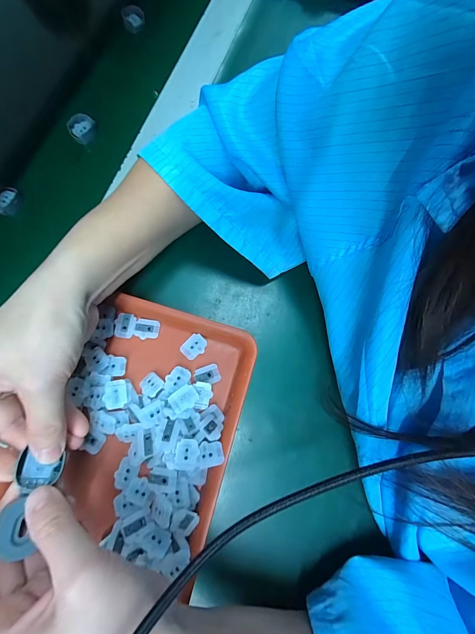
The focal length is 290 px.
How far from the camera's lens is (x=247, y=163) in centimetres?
21.6

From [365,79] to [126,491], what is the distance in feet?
1.023

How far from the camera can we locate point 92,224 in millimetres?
188

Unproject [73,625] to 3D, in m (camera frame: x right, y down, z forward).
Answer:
(-0.072, 0.134, 0.134)

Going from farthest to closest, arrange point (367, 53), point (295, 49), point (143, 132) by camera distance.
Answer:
point (143, 132)
point (295, 49)
point (367, 53)

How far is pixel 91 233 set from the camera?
0.601 feet

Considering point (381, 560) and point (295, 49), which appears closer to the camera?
point (295, 49)

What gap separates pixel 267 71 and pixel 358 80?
83mm

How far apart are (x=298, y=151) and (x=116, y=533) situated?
0.299 metres

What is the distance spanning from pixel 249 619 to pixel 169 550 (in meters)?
0.064

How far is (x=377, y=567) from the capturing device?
0.685 feet

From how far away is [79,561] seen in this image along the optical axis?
0.477ft

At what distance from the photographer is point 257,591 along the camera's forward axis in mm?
230

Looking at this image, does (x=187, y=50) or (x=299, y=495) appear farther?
(x=187, y=50)

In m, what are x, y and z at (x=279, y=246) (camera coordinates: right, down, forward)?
(0.037, -0.065, 0.262)

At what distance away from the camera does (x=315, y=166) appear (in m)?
0.195

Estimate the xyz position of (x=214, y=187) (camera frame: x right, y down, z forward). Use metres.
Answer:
(-0.017, -0.098, 0.213)

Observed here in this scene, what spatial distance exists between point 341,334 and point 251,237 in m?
0.107

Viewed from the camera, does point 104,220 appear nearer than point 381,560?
Yes

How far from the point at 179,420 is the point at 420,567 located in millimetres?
184

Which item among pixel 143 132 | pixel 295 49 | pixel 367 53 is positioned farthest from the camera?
pixel 143 132

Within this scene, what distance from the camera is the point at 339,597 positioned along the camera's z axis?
0.655 feet

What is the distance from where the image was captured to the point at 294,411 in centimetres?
26.0
